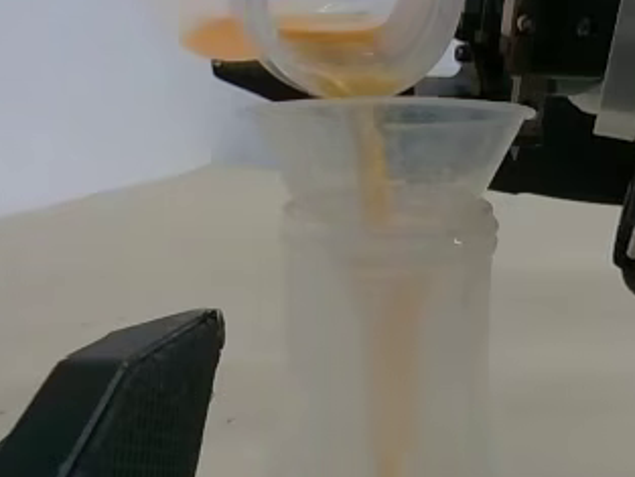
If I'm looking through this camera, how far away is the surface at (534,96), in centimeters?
19.5
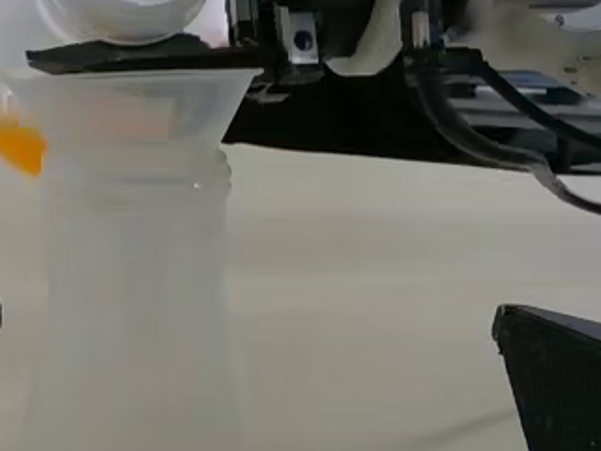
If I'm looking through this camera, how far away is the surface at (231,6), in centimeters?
22.0
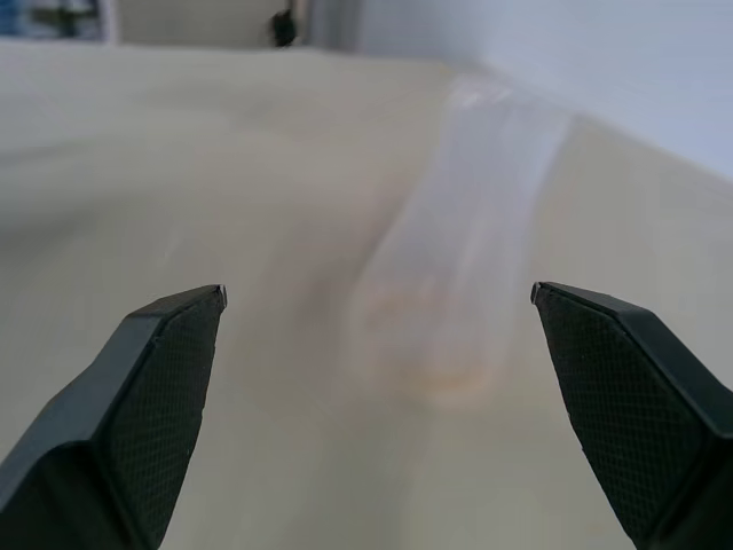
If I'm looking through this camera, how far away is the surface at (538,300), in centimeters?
10.1
